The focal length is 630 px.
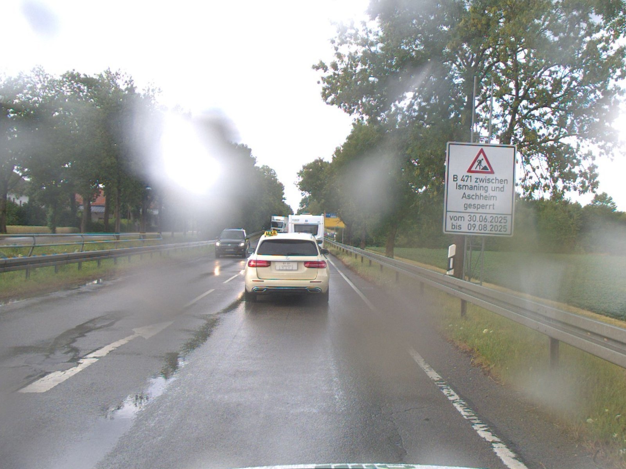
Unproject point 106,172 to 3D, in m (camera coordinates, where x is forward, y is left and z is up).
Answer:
(47.09, 15.23, 4.34)

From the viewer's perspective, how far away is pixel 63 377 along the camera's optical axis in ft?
21.3

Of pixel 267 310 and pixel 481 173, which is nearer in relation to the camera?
pixel 267 310

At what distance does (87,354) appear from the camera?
7750 mm

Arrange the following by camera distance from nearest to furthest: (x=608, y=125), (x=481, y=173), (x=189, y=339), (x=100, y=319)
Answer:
(x=189, y=339) < (x=100, y=319) < (x=481, y=173) < (x=608, y=125)

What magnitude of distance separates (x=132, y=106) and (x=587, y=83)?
40530 mm

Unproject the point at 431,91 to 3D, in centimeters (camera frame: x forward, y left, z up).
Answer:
(2117, -399, 460)

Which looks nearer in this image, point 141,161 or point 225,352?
point 225,352

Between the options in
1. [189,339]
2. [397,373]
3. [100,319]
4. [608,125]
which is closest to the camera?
[397,373]

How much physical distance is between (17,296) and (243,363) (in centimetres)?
898

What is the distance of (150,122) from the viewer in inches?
1996

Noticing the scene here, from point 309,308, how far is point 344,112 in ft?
56.4

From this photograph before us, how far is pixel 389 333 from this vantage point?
9.51 meters

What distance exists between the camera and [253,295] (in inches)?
519

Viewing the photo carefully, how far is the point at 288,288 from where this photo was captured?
12827mm

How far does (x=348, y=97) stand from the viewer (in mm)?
22840

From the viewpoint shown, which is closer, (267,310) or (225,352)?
(225,352)

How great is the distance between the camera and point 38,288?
15742mm

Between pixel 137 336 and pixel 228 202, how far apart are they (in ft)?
210

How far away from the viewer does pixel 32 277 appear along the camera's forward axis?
57.6ft

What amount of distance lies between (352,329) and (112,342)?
3606 millimetres

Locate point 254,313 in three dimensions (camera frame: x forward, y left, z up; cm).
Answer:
(1233, 112, -146)

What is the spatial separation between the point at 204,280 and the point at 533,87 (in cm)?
1235
